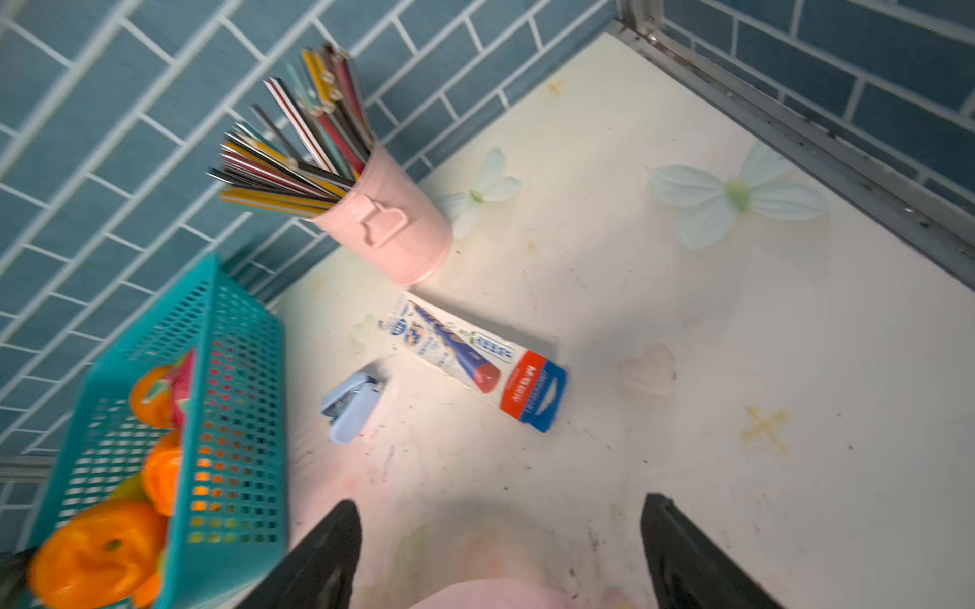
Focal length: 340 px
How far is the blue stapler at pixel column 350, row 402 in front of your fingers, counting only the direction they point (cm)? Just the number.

19

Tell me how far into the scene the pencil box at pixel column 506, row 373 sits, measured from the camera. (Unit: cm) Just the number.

27

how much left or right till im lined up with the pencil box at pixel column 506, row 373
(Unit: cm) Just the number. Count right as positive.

+1

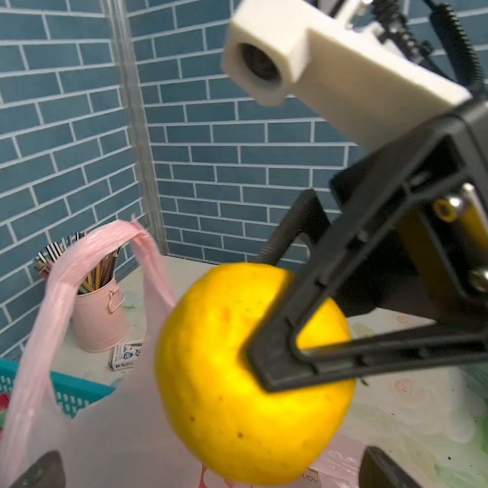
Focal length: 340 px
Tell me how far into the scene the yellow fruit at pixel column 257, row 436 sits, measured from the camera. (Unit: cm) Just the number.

10

